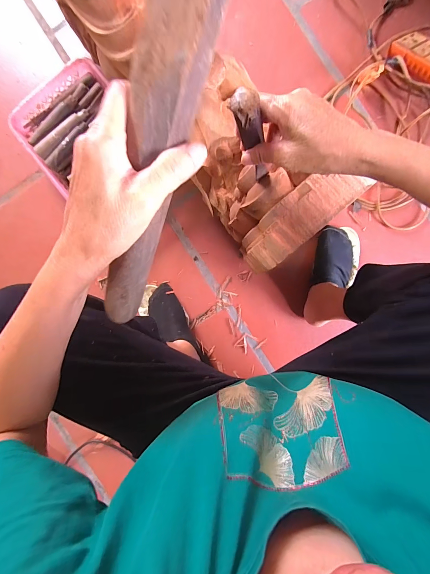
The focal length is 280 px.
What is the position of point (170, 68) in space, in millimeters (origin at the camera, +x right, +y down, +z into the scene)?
(-28, -137, 176)

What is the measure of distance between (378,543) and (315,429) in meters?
0.087

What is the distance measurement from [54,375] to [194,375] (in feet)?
0.680

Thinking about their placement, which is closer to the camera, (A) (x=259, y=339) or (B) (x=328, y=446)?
(B) (x=328, y=446)

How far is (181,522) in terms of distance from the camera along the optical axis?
19.0 cm

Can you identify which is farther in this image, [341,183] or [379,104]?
[379,104]

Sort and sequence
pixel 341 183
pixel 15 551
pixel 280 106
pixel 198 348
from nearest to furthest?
1. pixel 15 551
2. pixel 280 106
3. pixel 341 183
4. pixel 198 348

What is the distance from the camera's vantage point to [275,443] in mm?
275

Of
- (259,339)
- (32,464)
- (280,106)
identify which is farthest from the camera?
(259,339)

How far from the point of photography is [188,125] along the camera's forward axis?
20.1cm

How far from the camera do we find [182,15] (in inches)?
6.46

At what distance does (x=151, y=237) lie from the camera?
0.775 feet

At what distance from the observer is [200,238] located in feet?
2.256

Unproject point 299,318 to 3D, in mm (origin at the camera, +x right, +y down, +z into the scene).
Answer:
(203, 75, 678)

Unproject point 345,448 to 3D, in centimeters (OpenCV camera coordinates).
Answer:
(10.5, 13.1, 22.7)

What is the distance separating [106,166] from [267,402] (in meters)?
0.278

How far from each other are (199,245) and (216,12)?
52.4 cm

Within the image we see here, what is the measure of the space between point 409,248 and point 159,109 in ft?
2.257

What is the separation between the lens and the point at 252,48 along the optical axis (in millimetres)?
671

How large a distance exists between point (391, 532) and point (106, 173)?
11.65 inches

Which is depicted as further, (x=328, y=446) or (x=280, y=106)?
(x=280, y=106)

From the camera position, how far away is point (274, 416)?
0.301 m

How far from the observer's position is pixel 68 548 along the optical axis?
0.606 feet
